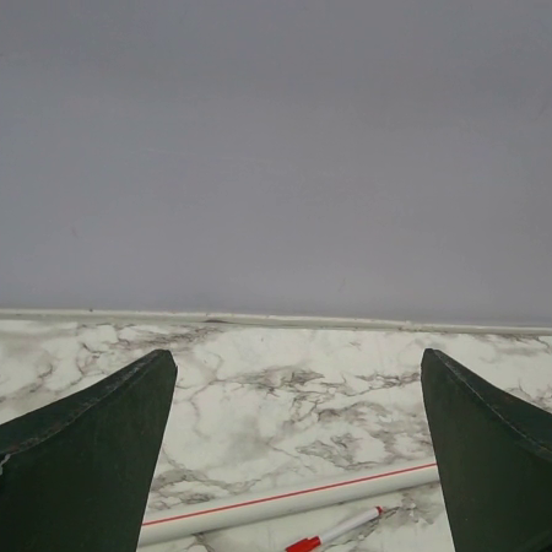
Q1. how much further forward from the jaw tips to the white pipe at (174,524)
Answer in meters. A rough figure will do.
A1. About 0.04 meters.

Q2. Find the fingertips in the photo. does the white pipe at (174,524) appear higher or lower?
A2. Lower.

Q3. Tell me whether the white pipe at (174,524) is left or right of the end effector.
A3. Left.

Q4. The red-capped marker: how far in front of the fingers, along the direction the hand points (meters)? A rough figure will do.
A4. About 0.03 meters.

